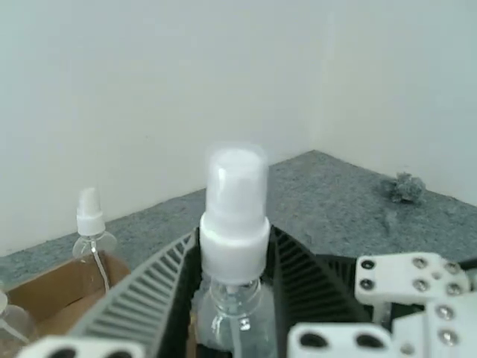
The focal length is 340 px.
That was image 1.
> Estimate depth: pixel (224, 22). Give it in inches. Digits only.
24.5
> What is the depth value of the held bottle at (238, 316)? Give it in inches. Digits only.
5.3
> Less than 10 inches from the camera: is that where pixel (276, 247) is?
yes
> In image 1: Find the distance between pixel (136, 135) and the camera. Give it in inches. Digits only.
23.3
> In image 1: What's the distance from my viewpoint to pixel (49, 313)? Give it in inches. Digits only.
16.3
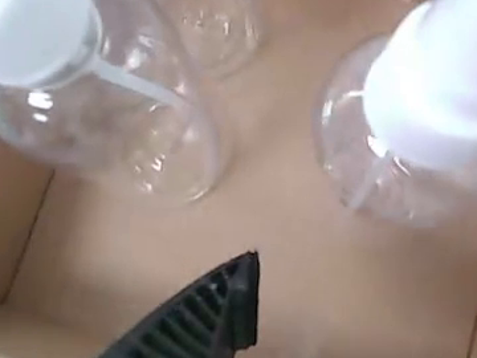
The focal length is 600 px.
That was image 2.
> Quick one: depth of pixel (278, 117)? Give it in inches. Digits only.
8.5
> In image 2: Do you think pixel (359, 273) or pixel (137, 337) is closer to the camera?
pixel (137, 337)
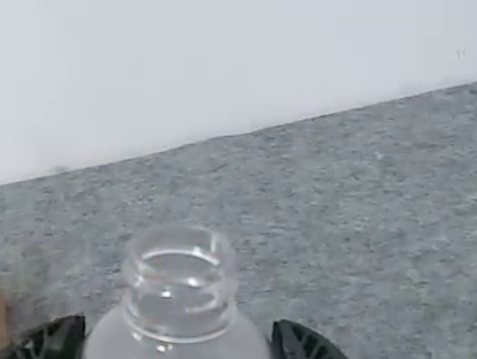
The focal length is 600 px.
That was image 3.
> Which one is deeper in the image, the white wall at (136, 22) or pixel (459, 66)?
pixel (459, 66)
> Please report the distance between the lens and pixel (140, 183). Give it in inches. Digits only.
17.4
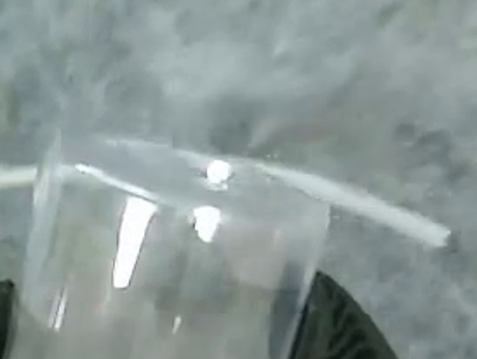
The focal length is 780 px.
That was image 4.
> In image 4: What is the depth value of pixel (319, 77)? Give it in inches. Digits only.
6.0
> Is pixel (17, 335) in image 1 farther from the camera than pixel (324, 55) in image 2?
yes
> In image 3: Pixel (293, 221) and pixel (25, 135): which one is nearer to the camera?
pixel (293, 221)
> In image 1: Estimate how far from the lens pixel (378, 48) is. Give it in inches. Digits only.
29.0
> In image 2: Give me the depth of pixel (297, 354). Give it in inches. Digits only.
7.9
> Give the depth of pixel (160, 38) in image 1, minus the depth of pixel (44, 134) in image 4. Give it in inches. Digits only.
15.8
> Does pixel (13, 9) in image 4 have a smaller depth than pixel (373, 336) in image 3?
yes
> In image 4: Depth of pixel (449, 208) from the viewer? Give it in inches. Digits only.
6.0
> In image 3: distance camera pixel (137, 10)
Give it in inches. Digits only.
16.9
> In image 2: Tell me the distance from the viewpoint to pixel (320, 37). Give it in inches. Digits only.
8.6
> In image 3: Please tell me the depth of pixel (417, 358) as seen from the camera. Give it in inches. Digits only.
12.2
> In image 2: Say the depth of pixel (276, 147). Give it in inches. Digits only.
8.4
